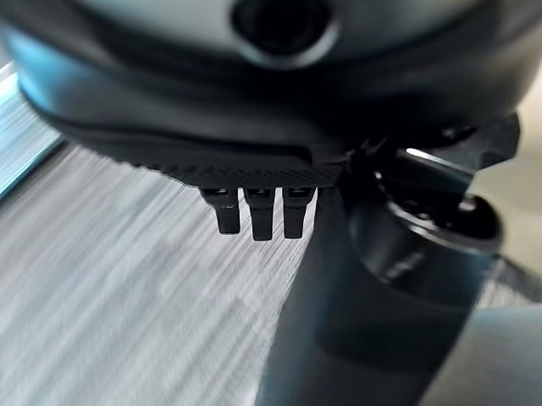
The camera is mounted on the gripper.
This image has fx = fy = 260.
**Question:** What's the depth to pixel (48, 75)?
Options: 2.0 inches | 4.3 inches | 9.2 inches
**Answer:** 2.0 inches

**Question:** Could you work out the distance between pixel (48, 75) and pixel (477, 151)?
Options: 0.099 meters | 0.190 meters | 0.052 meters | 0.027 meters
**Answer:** 0.099 meters

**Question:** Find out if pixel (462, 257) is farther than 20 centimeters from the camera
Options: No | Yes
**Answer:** No

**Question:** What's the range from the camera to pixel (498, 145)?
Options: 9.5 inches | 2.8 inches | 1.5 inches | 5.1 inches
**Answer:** 2.8 inches

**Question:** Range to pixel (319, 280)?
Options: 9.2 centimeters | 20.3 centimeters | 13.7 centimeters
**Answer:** 9.2 centimeters

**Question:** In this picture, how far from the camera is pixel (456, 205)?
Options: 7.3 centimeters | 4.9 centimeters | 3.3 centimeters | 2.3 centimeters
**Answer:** 7.3 centimeters

